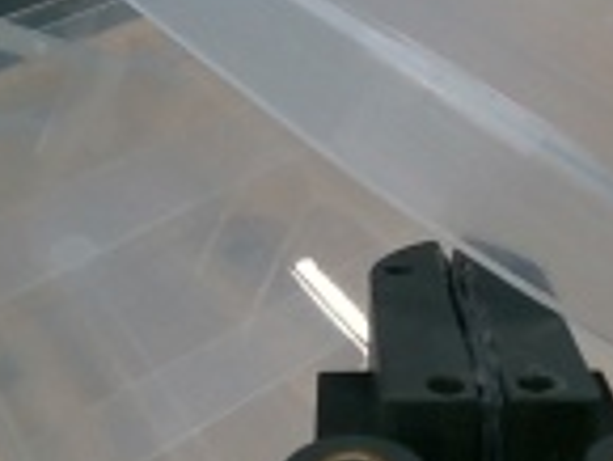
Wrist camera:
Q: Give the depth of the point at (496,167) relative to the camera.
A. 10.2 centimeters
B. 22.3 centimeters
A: A.
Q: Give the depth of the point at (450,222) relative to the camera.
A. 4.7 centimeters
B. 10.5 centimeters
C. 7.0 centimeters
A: B.
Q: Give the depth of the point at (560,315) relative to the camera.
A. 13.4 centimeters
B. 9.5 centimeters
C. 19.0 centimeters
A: B.
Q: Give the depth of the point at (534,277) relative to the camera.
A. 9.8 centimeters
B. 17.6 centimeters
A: A.
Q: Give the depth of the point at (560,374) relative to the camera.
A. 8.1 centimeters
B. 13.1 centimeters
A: A.
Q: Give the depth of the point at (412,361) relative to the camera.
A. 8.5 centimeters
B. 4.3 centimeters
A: A.
